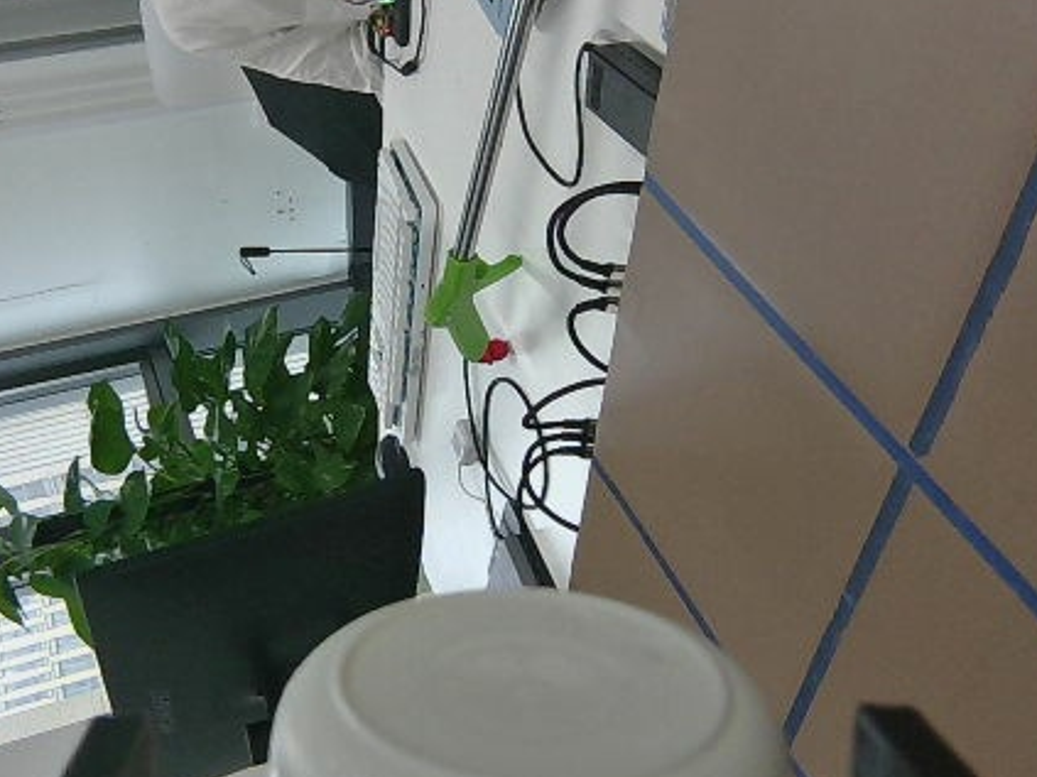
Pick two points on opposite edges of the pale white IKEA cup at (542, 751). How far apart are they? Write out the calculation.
Real size ≈ 5.7 cm
Edge pixels: (270, 751), (783, 751)
Size in pixels = 783 - 270 = 513 px
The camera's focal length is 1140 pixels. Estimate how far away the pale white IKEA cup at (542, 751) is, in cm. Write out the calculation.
Distance = focal length · real size / size in pixels = 1140 · 5.7 / 513 = 12.7 cm
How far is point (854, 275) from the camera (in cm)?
50.7
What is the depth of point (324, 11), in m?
1.595
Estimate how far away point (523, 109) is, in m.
0.985
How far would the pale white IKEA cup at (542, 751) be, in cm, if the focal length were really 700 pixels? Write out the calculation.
Distance = focal length · real size / size in pixels = 700 · 5.7 / 513 = 7.8 cm
